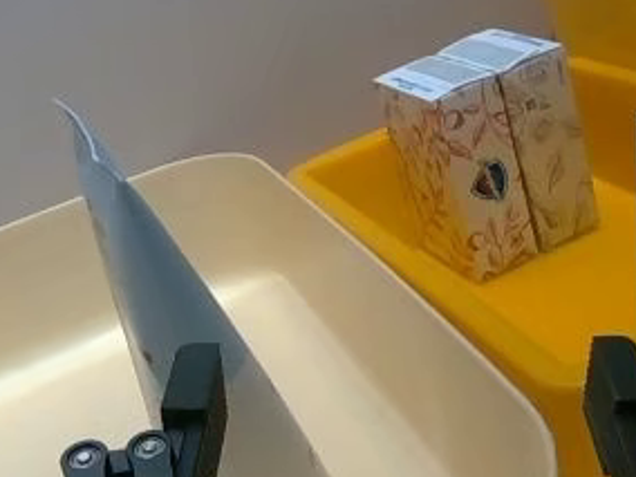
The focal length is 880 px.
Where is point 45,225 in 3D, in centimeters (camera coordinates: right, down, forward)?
(-14.1, -0.7, 46.8)

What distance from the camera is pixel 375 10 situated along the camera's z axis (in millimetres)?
492

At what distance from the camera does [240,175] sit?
1.530 ft

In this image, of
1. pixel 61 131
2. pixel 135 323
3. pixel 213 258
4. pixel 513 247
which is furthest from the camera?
pixel 213 258

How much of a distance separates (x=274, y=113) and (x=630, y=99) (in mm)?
191

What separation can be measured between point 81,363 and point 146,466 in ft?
1.090

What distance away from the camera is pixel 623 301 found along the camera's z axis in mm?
388

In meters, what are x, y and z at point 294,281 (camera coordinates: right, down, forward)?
(-0.011, 0.021, 0.451)

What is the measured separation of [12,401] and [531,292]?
26.7 cm

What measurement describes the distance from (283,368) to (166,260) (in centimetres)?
22.0

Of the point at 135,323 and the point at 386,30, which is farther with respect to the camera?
the point at 386,30

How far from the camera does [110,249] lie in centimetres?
20.3

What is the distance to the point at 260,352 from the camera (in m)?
0.433

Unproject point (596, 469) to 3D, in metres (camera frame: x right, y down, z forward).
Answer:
(0.084, 0.069, 0.262)

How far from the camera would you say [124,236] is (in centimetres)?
19.8

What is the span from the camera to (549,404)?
9.69 inches

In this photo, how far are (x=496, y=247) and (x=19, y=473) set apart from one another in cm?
24.2

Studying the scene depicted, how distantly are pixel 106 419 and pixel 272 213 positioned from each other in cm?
12.6

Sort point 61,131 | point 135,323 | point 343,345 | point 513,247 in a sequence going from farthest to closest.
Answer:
point 61,131 > point 513,247 > point 343,345 > point 135,323

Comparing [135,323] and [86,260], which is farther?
[86,260]

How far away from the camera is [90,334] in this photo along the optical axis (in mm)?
484

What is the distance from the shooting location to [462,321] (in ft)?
0.934

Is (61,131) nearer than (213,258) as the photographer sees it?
Yes
